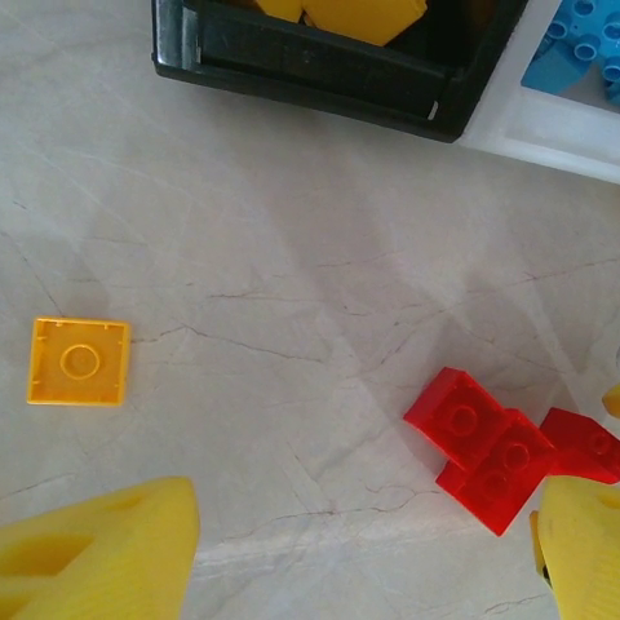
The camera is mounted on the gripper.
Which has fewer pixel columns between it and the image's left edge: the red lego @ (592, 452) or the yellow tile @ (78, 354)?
The yellow tile.
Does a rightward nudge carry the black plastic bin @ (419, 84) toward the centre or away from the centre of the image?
Away from the centre.
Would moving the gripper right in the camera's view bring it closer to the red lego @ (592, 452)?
Yes.
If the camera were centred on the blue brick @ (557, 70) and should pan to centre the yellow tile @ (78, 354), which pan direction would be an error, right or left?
Right.
